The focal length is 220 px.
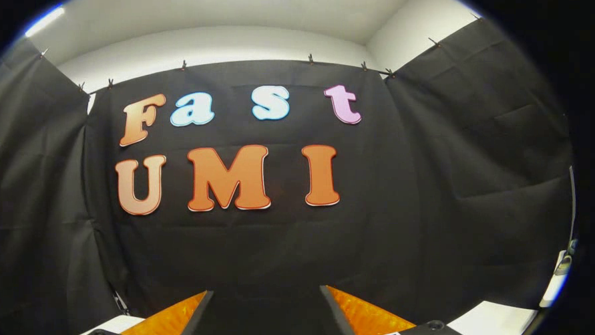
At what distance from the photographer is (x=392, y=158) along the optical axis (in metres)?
1.171

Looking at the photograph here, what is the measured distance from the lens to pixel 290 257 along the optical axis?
2.978ft

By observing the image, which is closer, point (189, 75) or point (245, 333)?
point (245, 333)

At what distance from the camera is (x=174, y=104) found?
110.7 centimetres

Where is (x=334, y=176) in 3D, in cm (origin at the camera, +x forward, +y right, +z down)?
(108.2, 18.3, 4.9)

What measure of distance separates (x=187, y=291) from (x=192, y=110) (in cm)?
110.4

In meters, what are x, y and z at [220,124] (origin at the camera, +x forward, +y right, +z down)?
(1.086, -0.395, -0.275)

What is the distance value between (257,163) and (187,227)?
47.6cm

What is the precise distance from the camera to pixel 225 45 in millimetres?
1488

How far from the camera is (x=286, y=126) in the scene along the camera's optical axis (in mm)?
1136

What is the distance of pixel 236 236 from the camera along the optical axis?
0.901 m

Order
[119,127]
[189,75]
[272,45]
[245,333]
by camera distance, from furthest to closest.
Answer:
[272,45], [189,75], [119,127], [245,333]

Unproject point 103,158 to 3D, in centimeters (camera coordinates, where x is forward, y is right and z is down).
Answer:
(91.7, -111.4, -13.2)

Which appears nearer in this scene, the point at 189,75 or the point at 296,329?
the point at 296,329

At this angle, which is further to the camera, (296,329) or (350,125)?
(350,125)

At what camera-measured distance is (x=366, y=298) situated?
88.6 centimetres

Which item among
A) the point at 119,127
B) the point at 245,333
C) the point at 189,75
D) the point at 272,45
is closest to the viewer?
the point at 245,333

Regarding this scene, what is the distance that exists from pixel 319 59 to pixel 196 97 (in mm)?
1023

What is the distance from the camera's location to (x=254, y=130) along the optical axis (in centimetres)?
109.7

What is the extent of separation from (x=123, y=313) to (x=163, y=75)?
5.828ft

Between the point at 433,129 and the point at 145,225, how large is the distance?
1679 millimetres

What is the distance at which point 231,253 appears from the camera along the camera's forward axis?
0.876 m

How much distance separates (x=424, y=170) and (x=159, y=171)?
4.620ft
